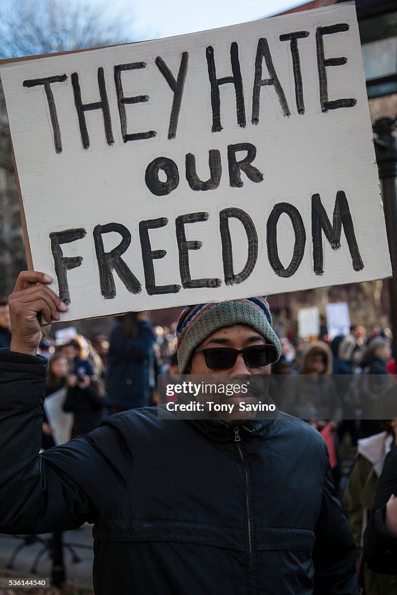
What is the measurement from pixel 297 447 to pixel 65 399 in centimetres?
432

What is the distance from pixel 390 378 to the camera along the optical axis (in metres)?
5.46

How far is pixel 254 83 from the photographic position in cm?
166

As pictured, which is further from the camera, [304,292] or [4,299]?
[304,292]

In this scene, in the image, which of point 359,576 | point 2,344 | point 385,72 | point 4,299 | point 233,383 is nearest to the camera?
point 233,383

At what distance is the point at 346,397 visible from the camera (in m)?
7.82

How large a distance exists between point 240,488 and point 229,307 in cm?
51

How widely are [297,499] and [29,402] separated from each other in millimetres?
798

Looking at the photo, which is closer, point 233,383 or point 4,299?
point 233,383

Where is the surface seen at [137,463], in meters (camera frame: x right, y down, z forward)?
(-0.17, 0.45, 1.65)

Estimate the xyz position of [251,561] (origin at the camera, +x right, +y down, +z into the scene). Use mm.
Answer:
(140, 690, 1584)

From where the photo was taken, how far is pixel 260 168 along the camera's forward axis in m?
1.63

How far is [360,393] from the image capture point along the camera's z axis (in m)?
7.55

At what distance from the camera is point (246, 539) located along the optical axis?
1603mm

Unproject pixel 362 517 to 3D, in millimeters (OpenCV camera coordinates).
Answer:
(844, 1128, 3104)

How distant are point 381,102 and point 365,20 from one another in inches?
661

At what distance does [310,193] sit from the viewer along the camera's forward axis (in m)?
1.61

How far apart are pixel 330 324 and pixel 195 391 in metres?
10.3

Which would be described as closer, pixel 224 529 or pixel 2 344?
pixel 224 529

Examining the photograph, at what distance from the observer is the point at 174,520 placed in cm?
160

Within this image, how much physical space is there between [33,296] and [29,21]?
11517 mm

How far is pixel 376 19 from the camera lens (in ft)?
10.3

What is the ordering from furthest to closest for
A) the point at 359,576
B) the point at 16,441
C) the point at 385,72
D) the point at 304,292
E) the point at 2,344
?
the point at 304,292, the point at 2,344, the point at 385,72, the point at 359,576, the point at 16,441
